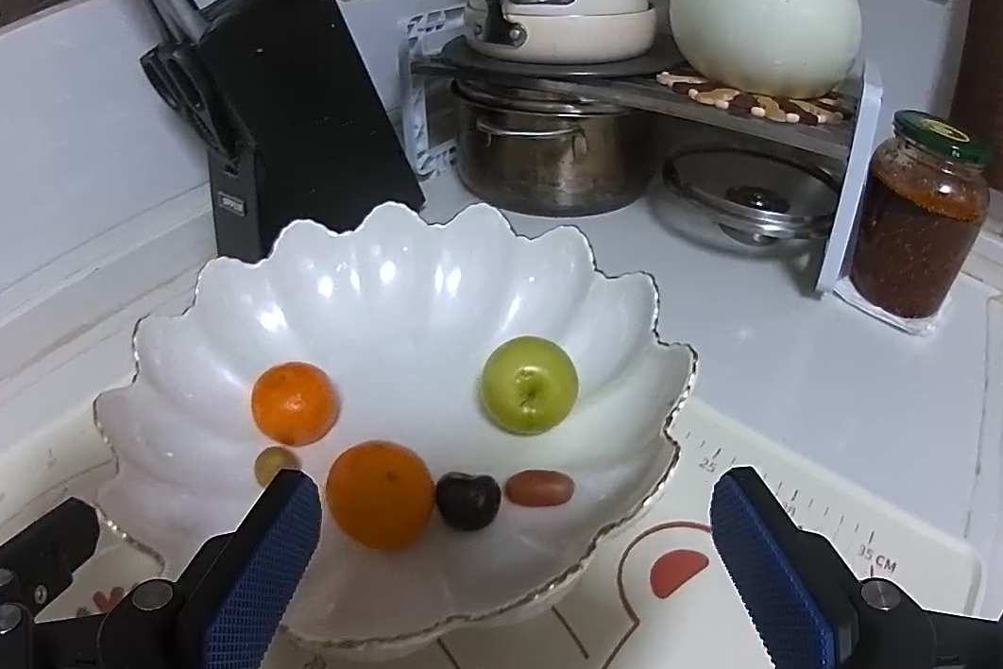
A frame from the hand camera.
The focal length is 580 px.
Answer right or left: where is the sauce jar relative to the green fruit at [528, 385] in the photo? right
relative to the white scalloped bowl at [403, 261], is the reddish oblong fruit at [540, 489] down or up in the photo down
Looking at the picture, would you say the reddish oblong fruit at [540, 489] is left or right of the sauce jar? left
